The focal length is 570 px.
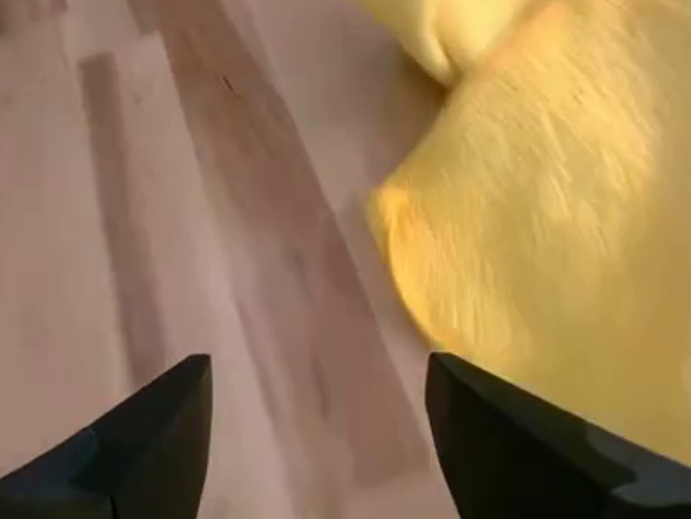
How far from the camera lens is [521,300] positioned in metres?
0.190

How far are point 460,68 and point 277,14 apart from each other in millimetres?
101

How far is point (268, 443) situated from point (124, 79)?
18.5cm

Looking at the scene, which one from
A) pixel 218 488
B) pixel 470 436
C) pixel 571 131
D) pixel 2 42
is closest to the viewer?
pixel 470 436

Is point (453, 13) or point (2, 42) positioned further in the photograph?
point (2, 42)

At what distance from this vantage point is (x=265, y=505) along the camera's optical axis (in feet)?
0.548

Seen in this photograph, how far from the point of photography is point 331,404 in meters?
0.182

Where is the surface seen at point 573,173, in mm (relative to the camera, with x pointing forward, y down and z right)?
(201, -29, 75)

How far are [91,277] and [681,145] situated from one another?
0.216 m

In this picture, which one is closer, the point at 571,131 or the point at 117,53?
the point at 571,131

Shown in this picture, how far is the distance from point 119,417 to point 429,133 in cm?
17.4

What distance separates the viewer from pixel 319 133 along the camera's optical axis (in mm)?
236

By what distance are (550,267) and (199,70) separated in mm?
174

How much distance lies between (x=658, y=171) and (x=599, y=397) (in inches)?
3.18

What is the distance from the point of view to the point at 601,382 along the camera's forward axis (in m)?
0.176

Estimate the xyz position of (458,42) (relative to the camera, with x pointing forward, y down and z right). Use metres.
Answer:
(0.219, -0.080, 0.041)

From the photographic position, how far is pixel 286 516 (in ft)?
0.543

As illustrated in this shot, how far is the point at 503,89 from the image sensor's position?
21.7 cm

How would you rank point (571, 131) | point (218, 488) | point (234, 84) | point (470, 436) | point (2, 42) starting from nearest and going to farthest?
point (470, 436), point (218, 488), point (571, 131), point (234, 84), point (2, 42)

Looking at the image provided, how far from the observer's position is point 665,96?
21.7 cm

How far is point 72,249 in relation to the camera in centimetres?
21.5

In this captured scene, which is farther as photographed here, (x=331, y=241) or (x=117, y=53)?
(x=117, y=53)

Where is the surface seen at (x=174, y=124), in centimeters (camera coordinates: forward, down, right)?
(24.3, -5.9, -7.5)
